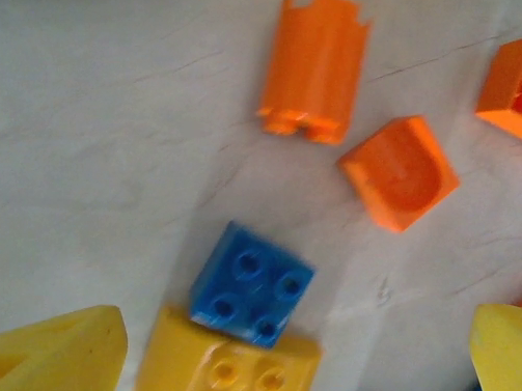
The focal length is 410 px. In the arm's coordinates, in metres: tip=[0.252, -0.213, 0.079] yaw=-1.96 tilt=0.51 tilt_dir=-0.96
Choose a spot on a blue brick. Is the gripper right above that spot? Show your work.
Blue brick: at (250, 285)
Spot straight below the gripper: (258, 276)
Offset right in the picture ~ -0.002 m
Offset up in the picture ~ -0.003 m
Picture right, in the arm's axes = (cos(yaw), sin(yaw)) = (cos(-1.96), sin(-1.96)) = (-0.379, -0.925)
Picture up, in the arm's axes = (-sin(yaw), cos(yaw)) = (0.925, -0.379)
Move = offset right * picture right + offset up * picture up = -0.002 * (-0.379, -0.925) + (-0.003) * (0.925, -0.379) = (-0.002, 0.003) m
Goal = tip + move = (0.252, -0.213) + (-0.002, 0.003) = (0.250, -0.210) m
Length of the move = sqrt((-0.002)**2 + 0.003**2) = 0.004 m
Lined up (within 0.02 m)? 0.004 < 0.02, so yes
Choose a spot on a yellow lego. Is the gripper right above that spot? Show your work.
Yellow lego: at (199, 373)
Spot straight below the gripper: (258, 276)
Offset right in the picture ~ -0.020 m
Offset up in the picture ~ -0.031 m
Picture right, in the arm's axes = (cos(yaw), sin(yaw)) = (cos(-1.96), sin(-1.96)) = (-0.379, -0.925)
Picture up, in the arm's axes = (-sin(yaw), cos(yaw)) = (0.925, -0.379)
Move = offset right * picture right + offset up * picture up = -0.020 * (-0.379, -0.925) + (-0.031) * (0.925, -0.379) = (-0.021, 0.030) m
Goal = tip + move = (0.252, -0.213) + (-0.021, 0.030) = (0.231, -0.183) m
Length of the move = sqrt((-0.021)**2 + 0.030**2) = 0.037 m
Lined up (within 0.02 m)? 0.037 >= 0.02, so no
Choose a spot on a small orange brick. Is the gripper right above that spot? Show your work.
Small orange brick: at (400, 171)
Spot straight below the gripper: (258, 276)
Offset right in the picture ~ 0.054 m
Offset up in the picture ~ 0.033 m
Picture right, in the arm's axes = (cos(yaw), sin(yaw)) = (cos(-1.96), sin(-1.96)) = (-0.379, -0.925)
Picture up, in the arm's axes = (-sin(yaw), cos(yaw)) = (0.925, -0.379)
Move = offset right * picture right + offset up * picture up = 0.054 * (-0.379, -0.925) + 0.033 * (0.925, -0.379) = (0.010, -0.062) m
Goal = tip + move = (0.252, -0.213) + (0.010, -0.062) = (0.262, -0.275) m
Length of the move = sqrt(0.010**2 + (-0.062)**2) = 0.063 m
Lined up (within 0.02 m)? 0.063 >= 0.02, so no
